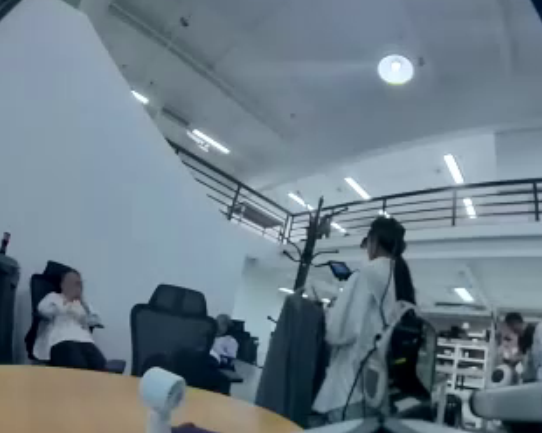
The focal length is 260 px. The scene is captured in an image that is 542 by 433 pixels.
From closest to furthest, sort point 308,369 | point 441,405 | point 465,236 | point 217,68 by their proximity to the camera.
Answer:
point 308,369 → point 441,405 → point 465,236 → point 217,68

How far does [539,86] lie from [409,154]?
274.5 cm

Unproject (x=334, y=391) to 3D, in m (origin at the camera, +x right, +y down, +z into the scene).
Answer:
(0.212, 0.680, 0.861)

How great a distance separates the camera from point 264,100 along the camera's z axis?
5.533 metres

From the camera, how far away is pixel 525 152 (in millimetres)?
2729

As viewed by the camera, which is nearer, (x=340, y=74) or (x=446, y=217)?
(x=446, y=217)

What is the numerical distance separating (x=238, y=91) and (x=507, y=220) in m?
5.367

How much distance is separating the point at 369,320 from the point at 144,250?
2431 millimetres

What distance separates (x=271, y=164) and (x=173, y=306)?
5.569m

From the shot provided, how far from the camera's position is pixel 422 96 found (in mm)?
3936

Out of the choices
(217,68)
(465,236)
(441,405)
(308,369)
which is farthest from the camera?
(217,68)

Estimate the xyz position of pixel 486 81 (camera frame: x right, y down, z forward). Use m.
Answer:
(2.985, -2.350, 3.147)

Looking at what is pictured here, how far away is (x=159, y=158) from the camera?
9.851ft

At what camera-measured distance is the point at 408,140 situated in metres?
4.425

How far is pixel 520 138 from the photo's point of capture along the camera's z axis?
9.414 ft

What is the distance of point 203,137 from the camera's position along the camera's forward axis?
675.6cm

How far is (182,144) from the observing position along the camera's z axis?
701.6cm

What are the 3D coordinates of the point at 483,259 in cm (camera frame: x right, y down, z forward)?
(266.7, 41.1, 262.7)

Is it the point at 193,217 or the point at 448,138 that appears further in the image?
the point at 448,138

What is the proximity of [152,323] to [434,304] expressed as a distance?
179.86 inches

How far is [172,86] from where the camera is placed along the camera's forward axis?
5980mm

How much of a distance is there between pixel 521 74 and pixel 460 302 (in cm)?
403.3

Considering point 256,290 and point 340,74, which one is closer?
point 340,74
